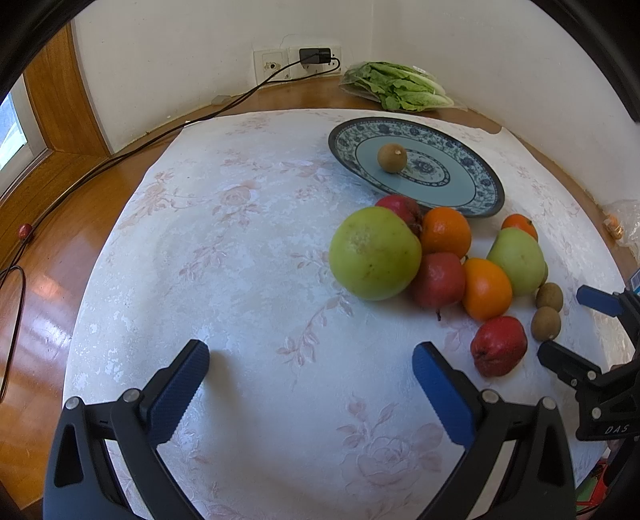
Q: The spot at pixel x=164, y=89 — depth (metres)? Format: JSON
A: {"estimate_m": 0.288}
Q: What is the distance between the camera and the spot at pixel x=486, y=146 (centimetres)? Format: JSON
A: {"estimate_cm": 26.8}
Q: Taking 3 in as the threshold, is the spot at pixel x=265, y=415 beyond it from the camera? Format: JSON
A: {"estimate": true}
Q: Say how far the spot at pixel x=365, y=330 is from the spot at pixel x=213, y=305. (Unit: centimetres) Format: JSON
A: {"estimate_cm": 8.2}
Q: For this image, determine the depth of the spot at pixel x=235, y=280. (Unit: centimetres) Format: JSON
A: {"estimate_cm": 13.7}
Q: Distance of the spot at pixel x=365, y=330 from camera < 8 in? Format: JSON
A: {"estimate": true}
